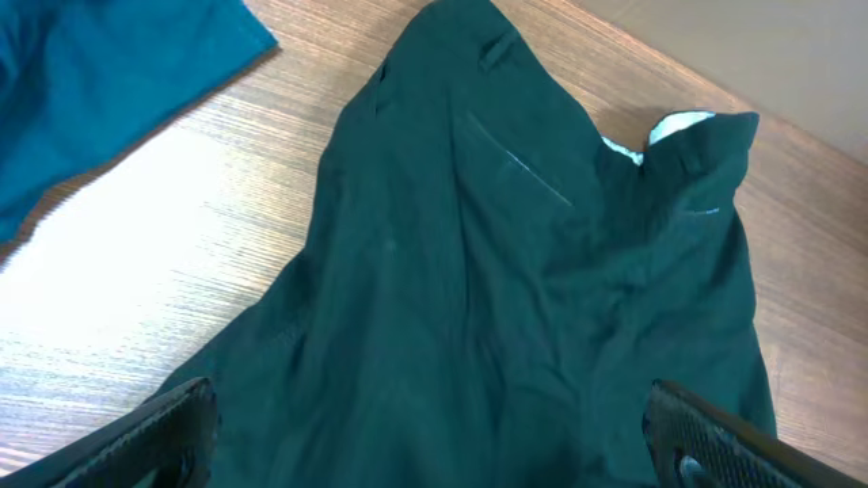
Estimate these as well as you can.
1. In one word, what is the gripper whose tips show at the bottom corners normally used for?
Grasping
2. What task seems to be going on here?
The gripper seems to be handling fabric, perhaps to fold or sort it.
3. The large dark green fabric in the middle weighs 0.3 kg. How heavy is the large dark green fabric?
0.3 kg
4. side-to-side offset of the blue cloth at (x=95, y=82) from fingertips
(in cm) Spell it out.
Left: twenty-three centimetres
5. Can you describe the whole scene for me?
A large, rumpled dark green garment or cloth lies on a wood-grain surface, with a small patch of white showing near its upper right edge. Part of a bluer piece of fabric is in the upper left corner, and bright light reflects off the surface below it. The dark tips of a gripper poke in at the two bottom corners.
